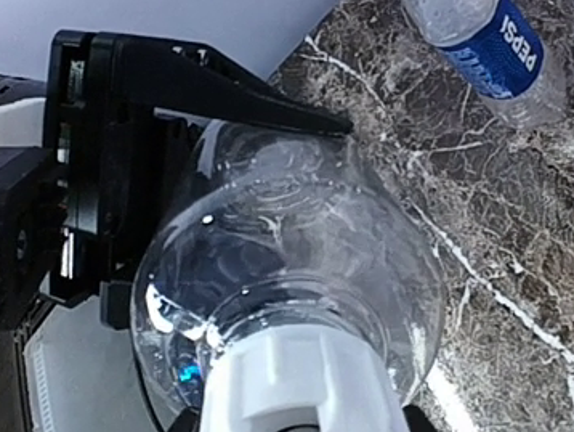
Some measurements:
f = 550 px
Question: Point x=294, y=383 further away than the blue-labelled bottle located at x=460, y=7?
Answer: No.

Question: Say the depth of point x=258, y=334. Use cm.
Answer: 8.8 cm.

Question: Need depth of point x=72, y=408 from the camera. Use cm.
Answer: 73.1 cm.

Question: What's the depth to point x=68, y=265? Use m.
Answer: 0.189 m.

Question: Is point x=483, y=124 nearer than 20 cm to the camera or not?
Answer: No.

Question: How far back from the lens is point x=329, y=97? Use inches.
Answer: 21.7 in.

